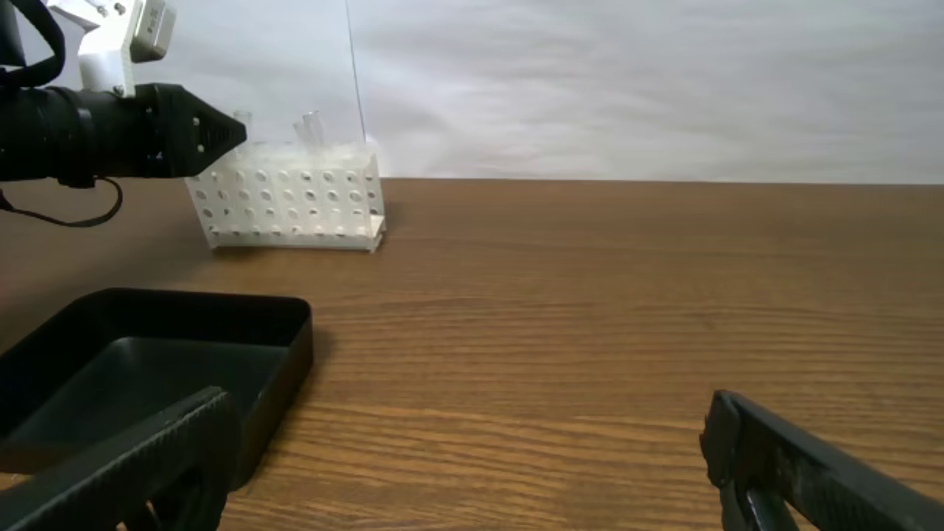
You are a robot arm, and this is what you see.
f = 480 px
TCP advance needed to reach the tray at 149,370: 7.6 inches
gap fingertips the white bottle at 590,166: not in this picture
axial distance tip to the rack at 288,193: 14.4 inches
